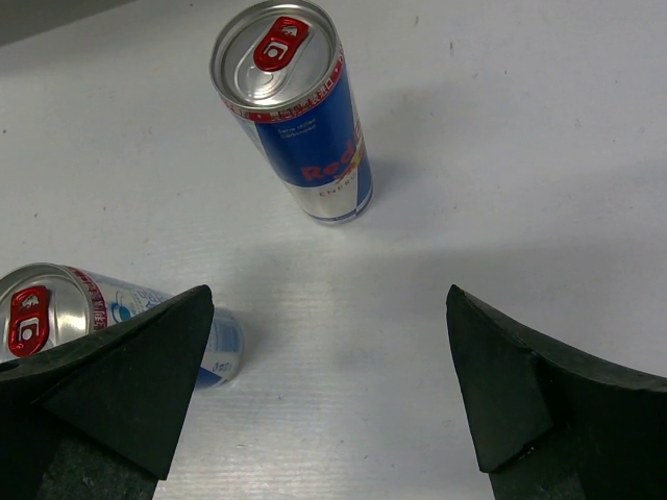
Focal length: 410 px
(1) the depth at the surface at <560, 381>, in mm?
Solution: 70 mm
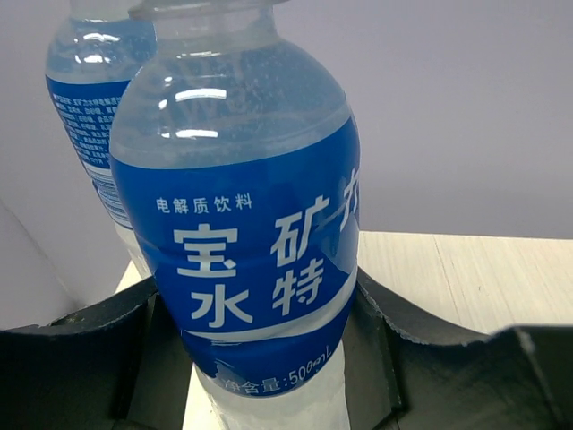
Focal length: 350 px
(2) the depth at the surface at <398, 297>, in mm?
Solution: 96 mm
